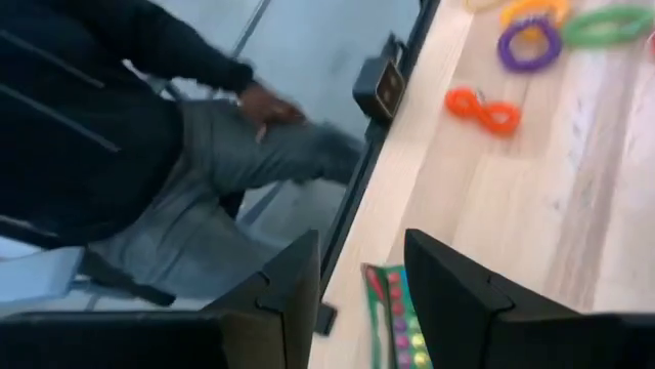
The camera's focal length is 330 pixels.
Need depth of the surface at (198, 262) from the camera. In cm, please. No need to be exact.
68 cm.
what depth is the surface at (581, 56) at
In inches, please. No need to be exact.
11 in.
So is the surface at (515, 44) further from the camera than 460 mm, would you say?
No.
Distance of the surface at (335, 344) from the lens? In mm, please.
273 mm.
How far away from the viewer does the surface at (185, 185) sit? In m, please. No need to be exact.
0.69 m.
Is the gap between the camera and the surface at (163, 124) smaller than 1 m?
Yes.
